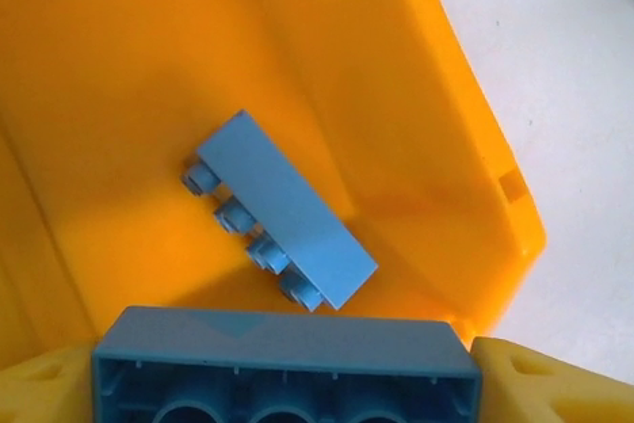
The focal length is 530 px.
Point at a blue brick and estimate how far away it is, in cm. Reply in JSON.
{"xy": [224, 406], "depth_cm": 8.4}
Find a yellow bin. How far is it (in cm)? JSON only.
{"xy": [61, 14], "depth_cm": 17.1}
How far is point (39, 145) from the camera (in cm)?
16.6
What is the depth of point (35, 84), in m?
0.167
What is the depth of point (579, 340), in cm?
22.1
